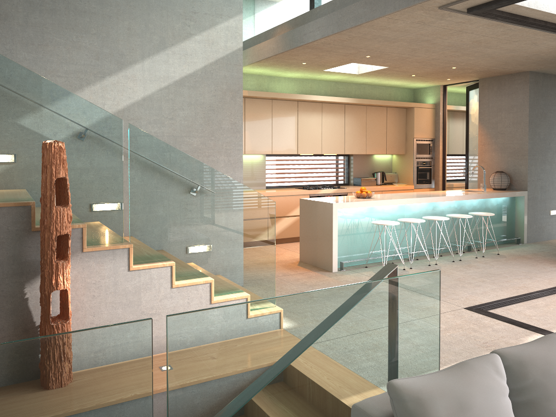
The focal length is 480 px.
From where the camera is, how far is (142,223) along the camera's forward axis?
373 centimetres

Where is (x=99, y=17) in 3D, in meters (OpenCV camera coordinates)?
(-1.76, -1.88, 4.64)

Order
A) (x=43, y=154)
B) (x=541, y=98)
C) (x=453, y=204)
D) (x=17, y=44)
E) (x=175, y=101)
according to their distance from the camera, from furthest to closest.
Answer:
(x=541, y=98) > (x=453, y=204) > (x=175, y=101) > (x=17, y=44) > (x=43, y=154)

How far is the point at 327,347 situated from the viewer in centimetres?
204

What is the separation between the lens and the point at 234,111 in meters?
5.45

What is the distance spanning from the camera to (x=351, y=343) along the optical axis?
2.10 metres

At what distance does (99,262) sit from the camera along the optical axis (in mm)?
3525

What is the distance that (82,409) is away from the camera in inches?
62.0

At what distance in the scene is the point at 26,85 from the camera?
3237 millimetres

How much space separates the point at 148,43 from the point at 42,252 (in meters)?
2.64

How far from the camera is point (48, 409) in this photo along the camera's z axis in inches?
60.0

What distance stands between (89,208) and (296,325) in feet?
7.17

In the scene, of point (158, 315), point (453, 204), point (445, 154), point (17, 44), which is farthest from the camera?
point (445, 154)

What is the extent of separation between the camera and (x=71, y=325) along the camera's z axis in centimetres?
348

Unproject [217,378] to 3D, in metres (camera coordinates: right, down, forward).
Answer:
(-0.22, 0.61, 1.80)

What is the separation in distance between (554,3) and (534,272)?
11.1 ft

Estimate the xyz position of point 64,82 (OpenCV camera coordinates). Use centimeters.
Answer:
(-204, -120, 454)

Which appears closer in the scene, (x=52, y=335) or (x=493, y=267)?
(x=52, y=335)

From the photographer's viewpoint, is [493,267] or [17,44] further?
[493,267]

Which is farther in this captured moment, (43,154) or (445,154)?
(445,154)

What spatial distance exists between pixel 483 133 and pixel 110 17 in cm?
698

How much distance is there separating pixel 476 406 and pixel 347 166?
853 cm

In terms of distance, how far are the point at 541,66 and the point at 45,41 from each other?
23.6 feet
